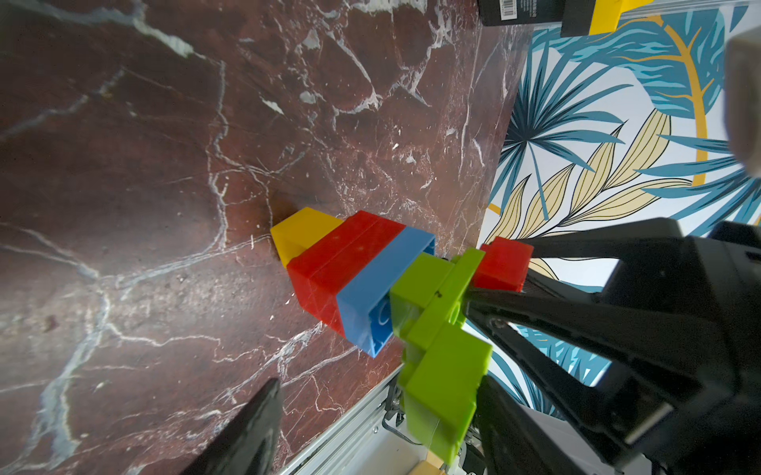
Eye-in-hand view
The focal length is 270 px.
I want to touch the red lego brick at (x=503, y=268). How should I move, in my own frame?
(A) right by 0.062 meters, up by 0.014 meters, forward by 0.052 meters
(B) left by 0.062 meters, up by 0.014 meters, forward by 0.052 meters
(A)

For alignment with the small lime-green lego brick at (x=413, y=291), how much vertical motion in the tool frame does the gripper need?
up by 0.013 meters

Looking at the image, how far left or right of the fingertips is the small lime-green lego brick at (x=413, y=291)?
right by 0.015 meters

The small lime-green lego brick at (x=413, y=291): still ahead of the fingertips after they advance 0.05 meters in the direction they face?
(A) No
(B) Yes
(A)

